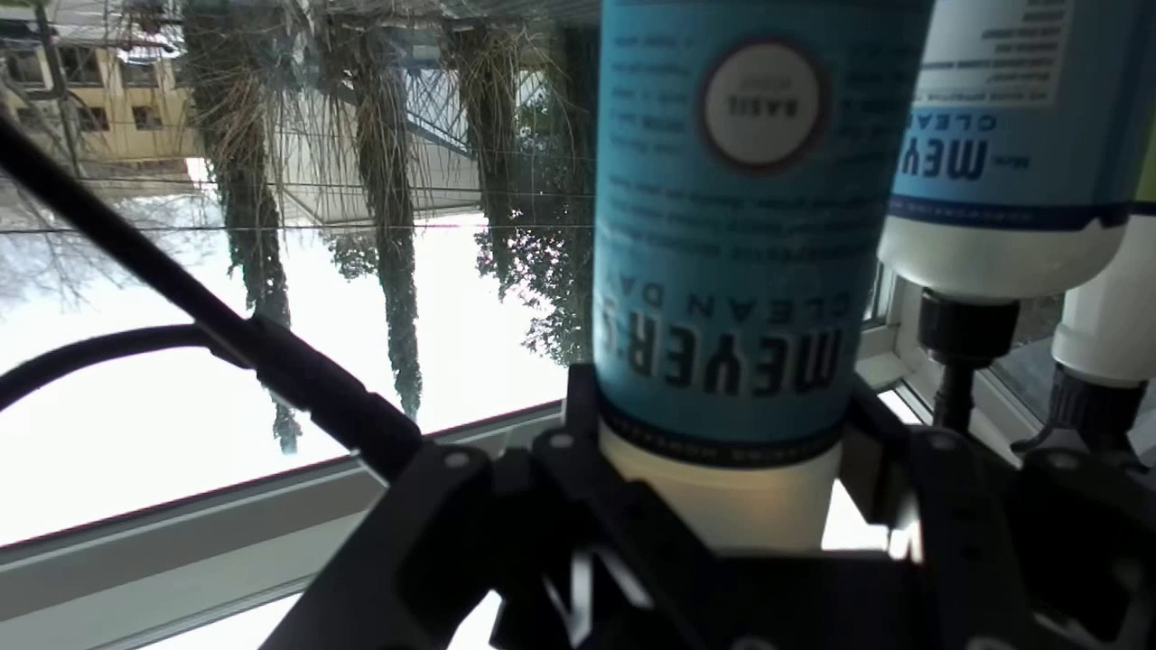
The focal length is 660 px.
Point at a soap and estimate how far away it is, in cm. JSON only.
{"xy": [749, 218], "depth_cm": 10.9}
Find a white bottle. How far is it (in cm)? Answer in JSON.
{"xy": [1111, 317], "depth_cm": 27.4}
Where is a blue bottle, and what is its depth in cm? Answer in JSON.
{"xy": [1002, 171], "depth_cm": 16.8}
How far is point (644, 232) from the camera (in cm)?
11.8
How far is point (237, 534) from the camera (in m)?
0.391
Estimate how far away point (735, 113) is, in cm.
10.3
